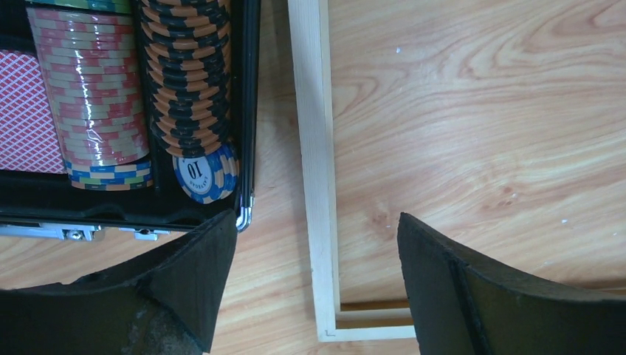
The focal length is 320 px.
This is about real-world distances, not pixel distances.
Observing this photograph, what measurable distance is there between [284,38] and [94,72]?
0.308ft

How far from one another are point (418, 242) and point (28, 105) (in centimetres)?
20.0

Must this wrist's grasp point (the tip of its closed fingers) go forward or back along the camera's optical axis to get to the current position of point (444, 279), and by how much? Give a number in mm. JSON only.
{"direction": "back", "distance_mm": 55}

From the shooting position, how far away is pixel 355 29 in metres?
0.176

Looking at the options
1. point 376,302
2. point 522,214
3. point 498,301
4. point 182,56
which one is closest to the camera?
point 498,301

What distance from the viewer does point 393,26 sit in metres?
0.176

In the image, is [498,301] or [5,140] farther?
[5,140]

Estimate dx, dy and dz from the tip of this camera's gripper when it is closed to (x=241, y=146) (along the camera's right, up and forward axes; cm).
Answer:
(-3.9, 3.5, 1.7)

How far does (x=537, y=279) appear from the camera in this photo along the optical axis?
3.03 inches

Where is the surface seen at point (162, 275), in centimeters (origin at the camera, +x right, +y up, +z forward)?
(-3.8, -2.3, 7.7)

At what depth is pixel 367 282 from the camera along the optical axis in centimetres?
25.7

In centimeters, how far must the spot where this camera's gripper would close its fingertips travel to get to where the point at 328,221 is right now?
6.1

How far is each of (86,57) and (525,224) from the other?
0.289m

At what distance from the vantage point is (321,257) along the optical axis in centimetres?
21.9

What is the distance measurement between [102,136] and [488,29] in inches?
8.31

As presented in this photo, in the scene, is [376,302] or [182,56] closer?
[182,56]

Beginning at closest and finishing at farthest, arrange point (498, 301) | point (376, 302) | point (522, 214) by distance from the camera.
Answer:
point (498, 301), point (522, 214), point (376, 302)

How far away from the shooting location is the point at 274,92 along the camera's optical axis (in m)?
0.189

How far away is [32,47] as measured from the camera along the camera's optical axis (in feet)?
0.504

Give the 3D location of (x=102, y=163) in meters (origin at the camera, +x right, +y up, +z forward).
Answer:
(-0.106, 0.008, 0.154)

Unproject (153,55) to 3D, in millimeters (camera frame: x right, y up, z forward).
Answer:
(-75, 56, 142)

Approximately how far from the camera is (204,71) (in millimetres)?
146

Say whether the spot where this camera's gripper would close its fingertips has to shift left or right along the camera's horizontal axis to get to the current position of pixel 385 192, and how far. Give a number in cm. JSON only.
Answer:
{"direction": "right", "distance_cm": 4.8}

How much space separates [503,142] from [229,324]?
10.03 inches

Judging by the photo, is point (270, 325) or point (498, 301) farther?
point (270, 325)

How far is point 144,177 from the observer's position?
0.172m

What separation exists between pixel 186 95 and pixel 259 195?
0.088 m
